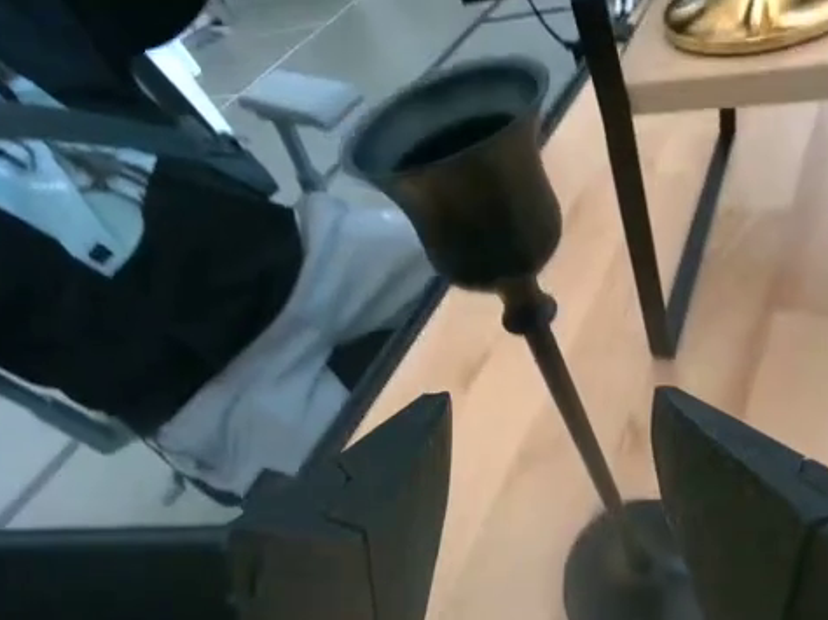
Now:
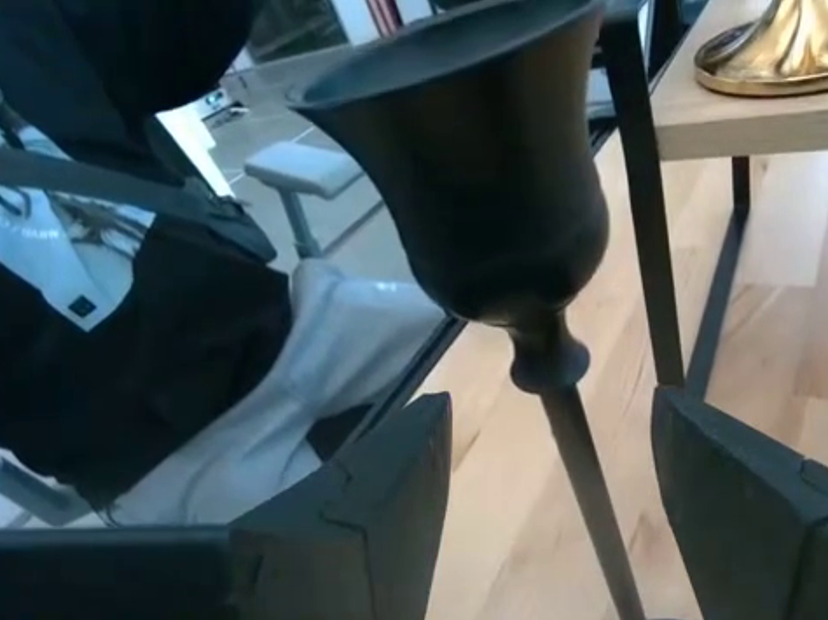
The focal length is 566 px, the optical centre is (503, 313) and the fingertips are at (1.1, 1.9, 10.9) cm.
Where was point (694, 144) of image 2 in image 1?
[663, 99]
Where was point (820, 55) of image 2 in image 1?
[775, 15]
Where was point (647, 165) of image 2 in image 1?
[620, 121]
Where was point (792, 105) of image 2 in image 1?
[750, 64]
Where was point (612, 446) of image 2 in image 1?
[606, 360]
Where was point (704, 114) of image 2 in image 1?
[671, 72]
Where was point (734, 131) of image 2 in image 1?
[699, 89]
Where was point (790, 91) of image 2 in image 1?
[748, 50]
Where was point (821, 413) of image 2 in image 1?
[787, 326]
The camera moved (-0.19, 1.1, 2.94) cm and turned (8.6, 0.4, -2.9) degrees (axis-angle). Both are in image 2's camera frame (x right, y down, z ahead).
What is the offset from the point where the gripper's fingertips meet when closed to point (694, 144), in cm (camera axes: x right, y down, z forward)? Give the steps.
In image 1: (663, 99)
Lens distortion: small
Without the rotation = (663, 99) rotated by (-8.6, -0.4, 2.9) degrees = (660, 200)
Shift in y = 200 - 144 = 56 px
Pixels from centre = 200 - 313 = -113 px
Depth = (focal length · move down - pixels from centre · move ahead) / shift = (566 · 1.1 - (-113) · 2.94) / 56 = (622.6 - (-332.22)) / 56 = 954.82 / 56 = 17.1 cm
Right of the camera = (x - centre x) · depth / focal length = (694 - 503) · 17.1 / 566 = 5.8 cm
Down from the camera = (y - centre y) · depth / focal length = (144 - 313) · 17.1 / 566 = -5.1 cm
Offset = (right, down, depth) - fingertips = (5.8, -5.1, 17.1) - (1.1, 1.9, 10.9) = (4.7, -7.0, 6.2) cm
Would closing now pinch that exact spot? no
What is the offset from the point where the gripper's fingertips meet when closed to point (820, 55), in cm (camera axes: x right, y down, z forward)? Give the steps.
In image 1: (775, 15)
Lens distortion: small
Without the rotation = (775, 15) rotated by (-8.6, -0.4, 2.9) degrees = (765, 130)
Shift in y = 130 - 55 = 75 px
Pixels from centre = 130 - 313 = -183 px
Depth = (focal length · move down - pixels from centre · move ahead) / shift = (566 · 1.1 - (-183) · 2.94) / 75 = (622.6 - (-538.02)) / 75 = 1160.62 / 75 = 15.5 cm
Right of the camera ≈ 8.8 cm
Down from the camera ≈ -7.2 cm
Offset = (right, down, depth) - fingertips = (8.8, -7.2, 15.5) - (1.1, 1.9, 10.9) = (7.7, -9.1, 4.6) cm
Would closing now pinch that exact spot? no
